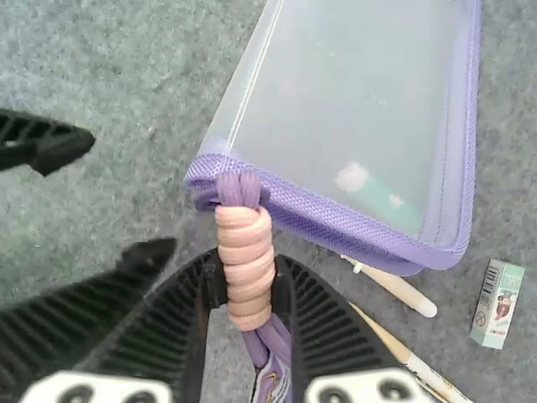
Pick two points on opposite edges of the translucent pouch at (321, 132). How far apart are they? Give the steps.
Actual size ~ 18.5 cm
Edge pixels: (208, 127), (475, 139)
Size in the image = sqrt((475 - 208)**2 + (139 - 127)**2) = 267 px
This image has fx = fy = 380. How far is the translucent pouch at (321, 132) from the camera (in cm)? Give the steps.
Depth = focal length * actual size / size in the image = 380 * 18.5 / 267 = 26.3 cm
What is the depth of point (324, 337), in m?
0.093
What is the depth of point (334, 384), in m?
0.077
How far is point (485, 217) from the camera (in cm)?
27.5
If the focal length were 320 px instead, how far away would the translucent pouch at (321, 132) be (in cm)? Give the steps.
Depth = focal length * actual size / size in the image = 320 * 18.5 / 267 = 22.2 cm
